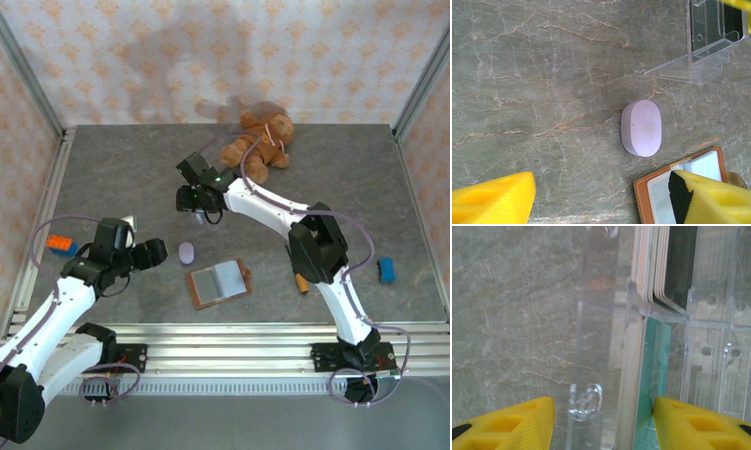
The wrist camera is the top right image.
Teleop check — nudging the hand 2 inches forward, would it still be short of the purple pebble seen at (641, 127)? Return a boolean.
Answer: true
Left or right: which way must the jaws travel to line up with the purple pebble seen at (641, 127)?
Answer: right
